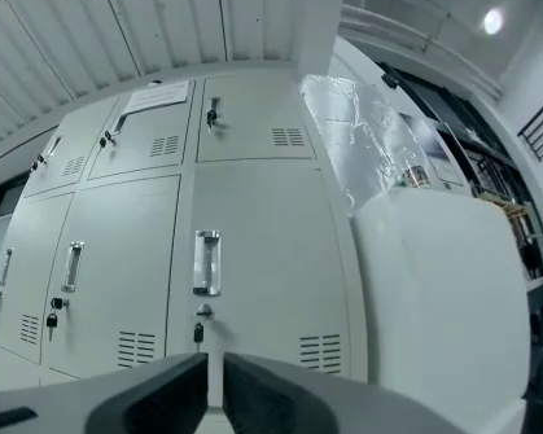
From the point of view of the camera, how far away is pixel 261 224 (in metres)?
0.342

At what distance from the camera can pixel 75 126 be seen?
0.470m

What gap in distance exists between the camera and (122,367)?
0.188 metres

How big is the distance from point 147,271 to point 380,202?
17.21 inches

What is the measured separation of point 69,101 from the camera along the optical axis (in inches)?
44.98

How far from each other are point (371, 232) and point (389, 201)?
0.209 feet

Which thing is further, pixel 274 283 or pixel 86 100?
pixel 86 100

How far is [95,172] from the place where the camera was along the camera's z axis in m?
0.369

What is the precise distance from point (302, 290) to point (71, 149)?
0.753m

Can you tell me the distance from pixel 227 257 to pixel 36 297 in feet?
1.443

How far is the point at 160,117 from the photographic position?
1.591 feet

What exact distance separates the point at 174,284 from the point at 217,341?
4.59 inches

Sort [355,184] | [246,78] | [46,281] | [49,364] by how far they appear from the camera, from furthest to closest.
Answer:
[246,78], [355,184], [46,281], [49,364]

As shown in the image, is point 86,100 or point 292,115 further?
point 86,100

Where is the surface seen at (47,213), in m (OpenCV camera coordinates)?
(-0.557, -0.044, 0.294)

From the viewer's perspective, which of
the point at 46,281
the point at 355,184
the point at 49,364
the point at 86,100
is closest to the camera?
the point at 49,364

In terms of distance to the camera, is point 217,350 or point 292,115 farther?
point 292,115

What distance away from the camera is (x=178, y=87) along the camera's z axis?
572 millimetres

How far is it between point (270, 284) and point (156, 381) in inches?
9.87

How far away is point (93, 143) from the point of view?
0.424 meters

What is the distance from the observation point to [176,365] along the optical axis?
0.226 feet

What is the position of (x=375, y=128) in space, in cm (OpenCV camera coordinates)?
(35.2, -29.6, 64.5)

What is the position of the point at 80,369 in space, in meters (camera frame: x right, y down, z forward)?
(-0.315, 0.258, 0.161)
